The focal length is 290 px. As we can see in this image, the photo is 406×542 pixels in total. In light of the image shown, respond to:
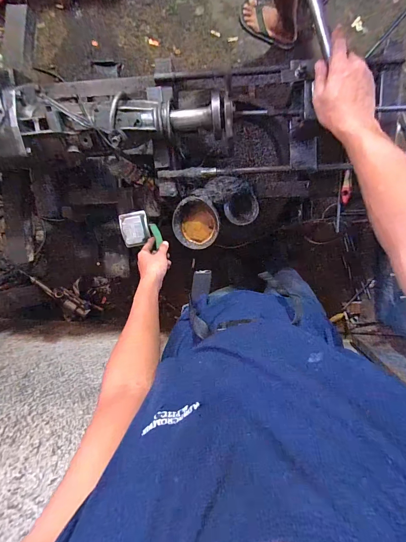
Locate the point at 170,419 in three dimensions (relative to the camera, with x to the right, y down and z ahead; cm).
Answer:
(-2.9, 13.2, 25.6)

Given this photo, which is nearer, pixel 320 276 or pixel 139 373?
pixel 139 373

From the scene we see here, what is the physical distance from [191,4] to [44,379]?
63.89 inches

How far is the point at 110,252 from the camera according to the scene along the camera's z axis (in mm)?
1231

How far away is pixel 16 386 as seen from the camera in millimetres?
944

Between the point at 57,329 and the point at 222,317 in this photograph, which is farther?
the point at 57,329

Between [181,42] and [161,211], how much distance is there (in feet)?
3.162

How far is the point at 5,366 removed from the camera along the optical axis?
41.04 inches

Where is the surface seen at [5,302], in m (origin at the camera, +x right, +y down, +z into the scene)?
(-0.963, 0.156, 1.405)

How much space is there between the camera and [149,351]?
18.43 inches

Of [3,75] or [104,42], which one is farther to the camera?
[104,42]

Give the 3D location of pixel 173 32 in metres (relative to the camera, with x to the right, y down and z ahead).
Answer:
(-0.131, -1.040, 1.255)

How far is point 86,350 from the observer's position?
1211mm

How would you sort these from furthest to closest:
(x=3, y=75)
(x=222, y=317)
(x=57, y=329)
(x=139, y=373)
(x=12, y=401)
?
(x=57, y=329) → (x=12, y=401) → (x=3, y=75) → (x=222, y=317) → (x=139, y=373)

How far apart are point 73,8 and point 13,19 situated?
825 mm

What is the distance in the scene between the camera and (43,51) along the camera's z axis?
131.4cm

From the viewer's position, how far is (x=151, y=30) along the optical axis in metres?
1.259

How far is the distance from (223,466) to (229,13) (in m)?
1.617

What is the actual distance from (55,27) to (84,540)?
1.788 m

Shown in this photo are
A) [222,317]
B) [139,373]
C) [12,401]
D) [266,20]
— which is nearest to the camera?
[139,373]

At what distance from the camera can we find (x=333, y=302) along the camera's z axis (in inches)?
54.65

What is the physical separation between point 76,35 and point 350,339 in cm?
189.1

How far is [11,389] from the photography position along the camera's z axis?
93.0 centimetres
